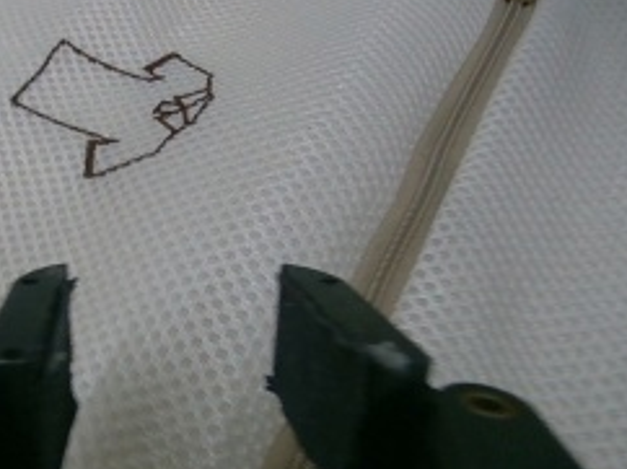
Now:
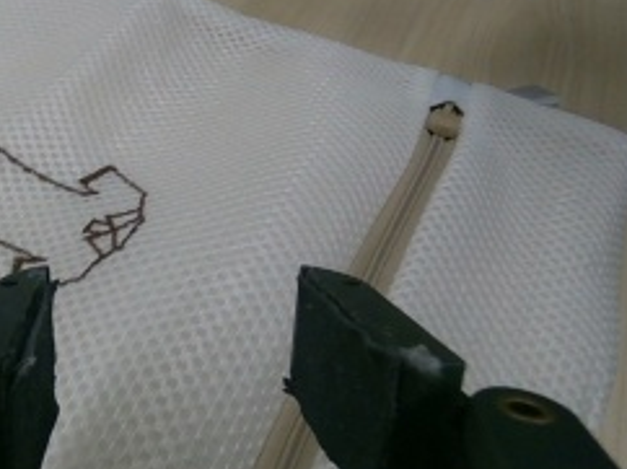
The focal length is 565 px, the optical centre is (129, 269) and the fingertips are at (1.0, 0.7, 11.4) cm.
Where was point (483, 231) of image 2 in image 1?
[565, 94]
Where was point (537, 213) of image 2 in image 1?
[626, 73]
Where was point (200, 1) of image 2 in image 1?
out of view
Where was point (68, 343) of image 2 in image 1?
[144, 219]
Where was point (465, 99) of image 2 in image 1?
out of view
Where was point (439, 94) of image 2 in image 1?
out of view
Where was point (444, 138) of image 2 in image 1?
[522, 3]
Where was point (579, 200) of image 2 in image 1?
out of view
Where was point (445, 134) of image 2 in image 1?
out of view
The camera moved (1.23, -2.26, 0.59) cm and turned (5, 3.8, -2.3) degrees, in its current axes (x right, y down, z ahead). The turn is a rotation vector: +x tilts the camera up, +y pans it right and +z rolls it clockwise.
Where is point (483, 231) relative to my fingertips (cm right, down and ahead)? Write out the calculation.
Match in image 1: (565, 94)
Lens distortion: small
Corrected for the turn = (565, 94) rotated by (-5, -3.8, 2.3) degrees = (505, 169)
Shift in y = 169 - 231 = -62 px
Pixels from centre = 169 - 269 = -100 px
Depth = (focal length · move down - pixels from centre · move ahead) / shift = (565 · (-2.26) - (-100) · 0.59) / (-62) = (-1276.9 - (-59)) / (-62) = -1217.9 / (-62) = 19.6 cm
Right of the camera ≈ 12.4 cm
Down from the camera ≈ -1.3 cm
From the fingertips = (right, down, depth) - fingertips = (12.4, -1.3, 19.6) - (1.0, 0.7, 11.4) = (11.4, -2.0, 8.2) cm
Would closing now pinch that exact spot? no
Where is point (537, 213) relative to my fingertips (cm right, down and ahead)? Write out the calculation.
Match in image 1: (626, 73)
Lens distortion: small
Corrected for the turn = (626, 73) rotated by (-5, -3.8, 2.3) degrees = (558, 153)
Shift in y = 153 - 213 = -60 px
Pixels from centre = 153 - 269 = -116 px
Depth = (focal length · move down - pixels from centre · move ahead) / shift = (565 · (-2.26) - (-116) · 0.59) / (-60) = (-1276.9 - (-68.44)) / (-60) = -1208.46 / (-60) = 20.1 cm
Right of the camera ≈ 14.7 cm
Down from the camera ≈ -2.0 cm
From the fingertips = (right, down, depth) - fingertips = (14.7, -2.0, 20.1) - (1.0, 0.7, 11.4) = (13.7, -2.7, 8.7) cm
Would closing now pinch that exact spot? no
